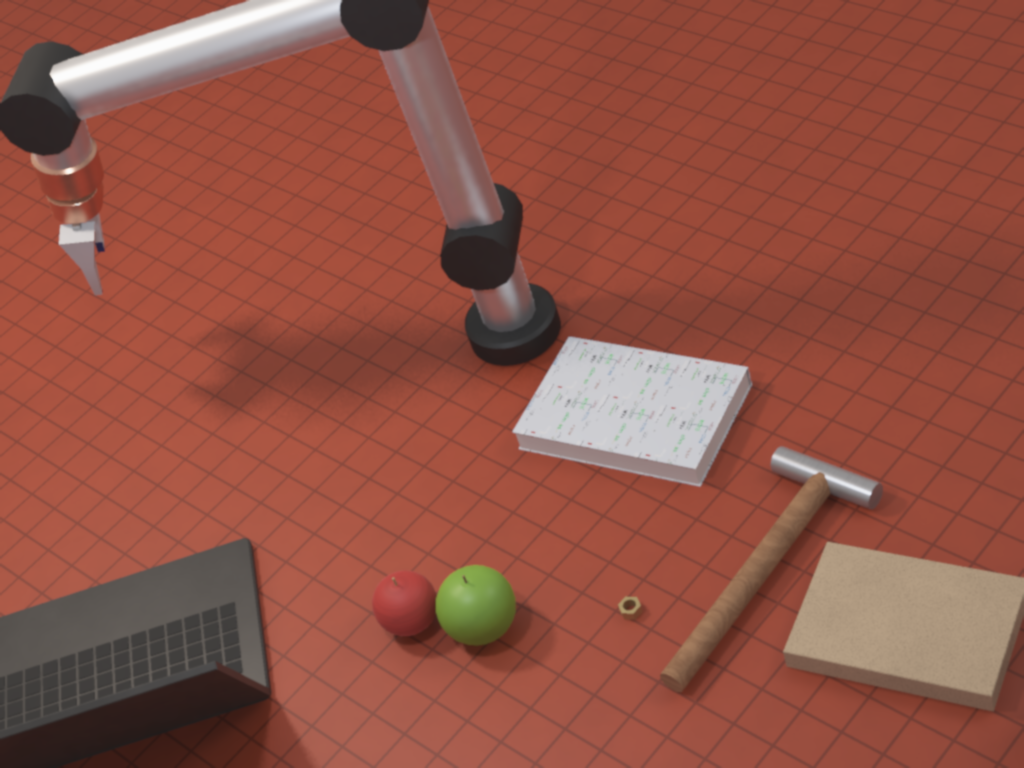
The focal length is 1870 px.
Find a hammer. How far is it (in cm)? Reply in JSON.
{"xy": [769, 553], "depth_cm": 175.5}
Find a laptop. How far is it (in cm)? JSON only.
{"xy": [130, 653], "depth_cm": 188.2}
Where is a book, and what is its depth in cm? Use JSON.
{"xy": [634, 410], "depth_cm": 192.1}
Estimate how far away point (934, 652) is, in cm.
163.4
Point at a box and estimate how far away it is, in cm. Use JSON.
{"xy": [908, 625], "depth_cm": 166.0}
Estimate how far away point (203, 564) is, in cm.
194.2
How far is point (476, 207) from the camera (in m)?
1.92
